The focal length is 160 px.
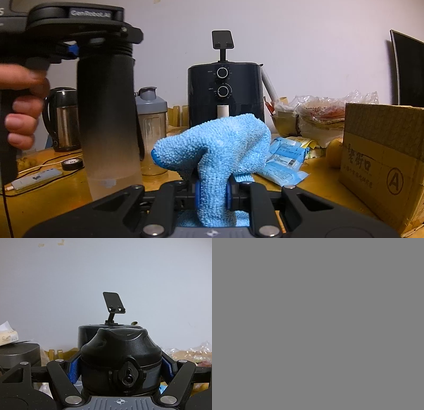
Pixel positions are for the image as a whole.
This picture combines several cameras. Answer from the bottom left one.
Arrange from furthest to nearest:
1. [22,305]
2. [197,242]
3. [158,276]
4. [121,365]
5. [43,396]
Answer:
[197,242]
[158,276]
[22,305]
[121,365]
[43,396]

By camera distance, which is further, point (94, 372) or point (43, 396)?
point (94, 372)

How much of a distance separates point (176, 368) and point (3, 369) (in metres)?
0.480

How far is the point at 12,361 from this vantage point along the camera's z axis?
16.62 inches

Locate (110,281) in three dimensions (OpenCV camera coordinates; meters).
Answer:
(0.030, -0.276, 1.026)

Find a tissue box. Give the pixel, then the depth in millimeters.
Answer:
(1,337), 482 millimeters

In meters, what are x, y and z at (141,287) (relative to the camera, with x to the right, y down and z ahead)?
(0.239, -0.252, 1.071)

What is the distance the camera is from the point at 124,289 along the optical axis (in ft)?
3.430

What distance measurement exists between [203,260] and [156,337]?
87.6 cm

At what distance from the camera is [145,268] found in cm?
108.0

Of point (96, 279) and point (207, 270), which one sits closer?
point (96, 279)

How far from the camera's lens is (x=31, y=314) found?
0.916m

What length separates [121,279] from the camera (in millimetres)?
1041

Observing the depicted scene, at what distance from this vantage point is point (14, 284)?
2.918 ft

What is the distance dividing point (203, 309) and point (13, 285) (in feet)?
4.812

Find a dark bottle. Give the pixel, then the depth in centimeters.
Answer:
(121, 359), 10.0 centimeters

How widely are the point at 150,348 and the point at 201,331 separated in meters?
1.326

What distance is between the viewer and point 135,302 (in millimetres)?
1060

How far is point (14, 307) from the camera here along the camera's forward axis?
35.05 inches

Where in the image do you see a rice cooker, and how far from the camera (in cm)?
(5, 359), 41.0 cm
